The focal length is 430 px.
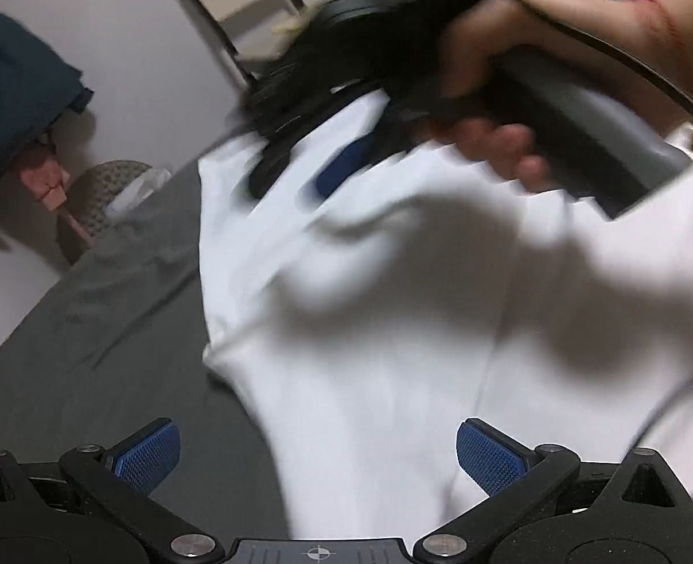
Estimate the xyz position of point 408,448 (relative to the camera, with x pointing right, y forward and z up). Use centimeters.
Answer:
(3.1, 19.5, -7.9)

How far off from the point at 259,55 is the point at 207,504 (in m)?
1.334

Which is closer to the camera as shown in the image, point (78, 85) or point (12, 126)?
point (12, 126)

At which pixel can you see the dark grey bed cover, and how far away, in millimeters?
(101, 323), 389 millimeters

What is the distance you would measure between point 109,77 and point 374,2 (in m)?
1.537

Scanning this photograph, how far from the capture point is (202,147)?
1587 millimetres

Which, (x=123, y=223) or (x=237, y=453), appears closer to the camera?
(x=237, y=453)

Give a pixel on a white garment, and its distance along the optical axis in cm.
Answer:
[434,334], 23.3 cm

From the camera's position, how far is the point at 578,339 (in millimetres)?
196

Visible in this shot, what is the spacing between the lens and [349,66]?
6.67 inches

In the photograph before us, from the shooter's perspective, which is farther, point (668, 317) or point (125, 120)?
point (125, 120)

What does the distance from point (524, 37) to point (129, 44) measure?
159.3cm

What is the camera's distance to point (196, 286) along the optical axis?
0.362 metres

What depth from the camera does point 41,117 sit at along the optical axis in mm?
918

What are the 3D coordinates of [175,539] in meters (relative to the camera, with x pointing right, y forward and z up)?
(-0.028, 0.056, -0.042)

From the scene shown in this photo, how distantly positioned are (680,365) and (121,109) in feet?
5.536

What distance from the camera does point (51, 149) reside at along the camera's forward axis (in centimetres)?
108.1

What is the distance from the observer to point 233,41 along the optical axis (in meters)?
1.396

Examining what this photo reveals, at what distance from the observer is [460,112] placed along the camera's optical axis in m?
0.173
